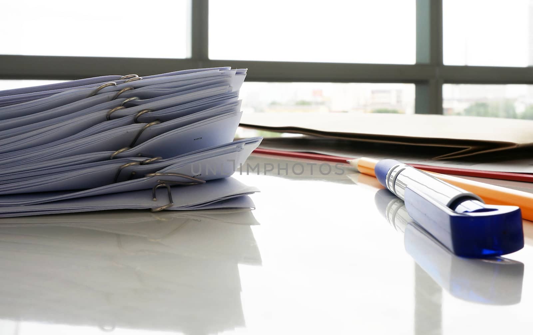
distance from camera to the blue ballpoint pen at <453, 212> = 16.2cm
